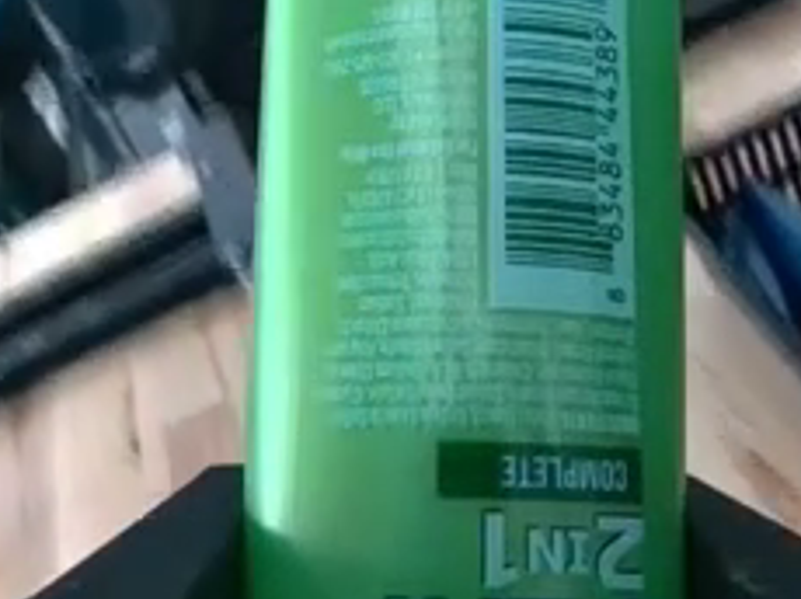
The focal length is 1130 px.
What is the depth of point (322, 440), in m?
0.086
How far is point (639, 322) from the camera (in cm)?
8.9
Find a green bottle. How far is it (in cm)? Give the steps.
Position in the image: (461, 374)
Edges: (249, 423), (680, 423)
Size in the image = 680 - 249 = 431 px
True size ≈ 3.4 cm
Distance from the camera = focal length * true size / size in the image = 1130 * 3.4 / 431 = 8.9 cm
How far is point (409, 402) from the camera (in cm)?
8.4
